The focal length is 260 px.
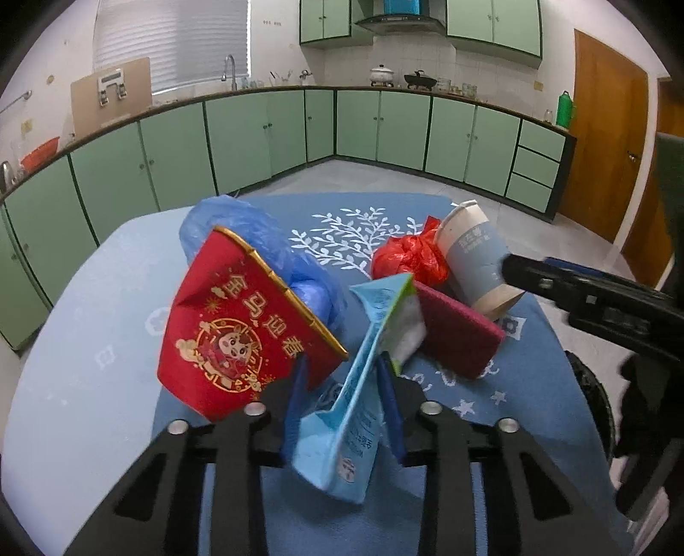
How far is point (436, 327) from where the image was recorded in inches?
6.05

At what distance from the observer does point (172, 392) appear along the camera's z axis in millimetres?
95

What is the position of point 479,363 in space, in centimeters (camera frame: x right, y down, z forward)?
(8.3, 4.4, 13.9)

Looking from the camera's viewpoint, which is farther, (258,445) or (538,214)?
(538,214)

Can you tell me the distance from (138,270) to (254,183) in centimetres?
169.7

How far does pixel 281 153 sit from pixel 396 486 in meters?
2.092

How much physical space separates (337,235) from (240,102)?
5.412ft

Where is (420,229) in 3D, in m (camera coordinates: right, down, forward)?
(0.092, -0.073, 0.292)

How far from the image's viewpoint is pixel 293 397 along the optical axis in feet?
0.272

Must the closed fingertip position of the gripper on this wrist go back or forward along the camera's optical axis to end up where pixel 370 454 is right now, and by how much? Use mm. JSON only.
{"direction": "back", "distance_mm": 33}

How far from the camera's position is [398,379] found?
9.1 cm

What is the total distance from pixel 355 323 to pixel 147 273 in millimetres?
231

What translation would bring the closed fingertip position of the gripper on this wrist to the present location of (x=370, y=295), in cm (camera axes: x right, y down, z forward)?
(1.5, -3.2, 0.7)

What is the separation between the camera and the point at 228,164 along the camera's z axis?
1.455 metres

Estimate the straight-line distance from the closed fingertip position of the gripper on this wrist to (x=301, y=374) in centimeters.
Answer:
3.6

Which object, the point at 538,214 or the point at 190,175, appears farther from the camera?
the point at 538,214

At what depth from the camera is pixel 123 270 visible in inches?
9.20

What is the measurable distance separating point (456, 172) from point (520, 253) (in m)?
0.969

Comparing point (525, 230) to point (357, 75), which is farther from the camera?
point (357, 75)

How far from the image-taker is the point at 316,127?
1.949 meters

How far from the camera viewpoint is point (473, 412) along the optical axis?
0.133m

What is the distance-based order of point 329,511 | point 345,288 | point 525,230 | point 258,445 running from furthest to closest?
point 525,230 → point 345,288 → point 329,511 → point 258,445

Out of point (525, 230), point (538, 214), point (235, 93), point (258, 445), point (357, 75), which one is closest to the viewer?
point (258, 445)

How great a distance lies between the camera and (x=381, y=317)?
124mm

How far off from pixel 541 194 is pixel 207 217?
215.9 cm

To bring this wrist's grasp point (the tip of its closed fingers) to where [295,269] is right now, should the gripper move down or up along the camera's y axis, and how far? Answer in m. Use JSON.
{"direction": "up", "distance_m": 0.049}

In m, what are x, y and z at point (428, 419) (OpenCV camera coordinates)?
(0.026, 0.038, 0.068)
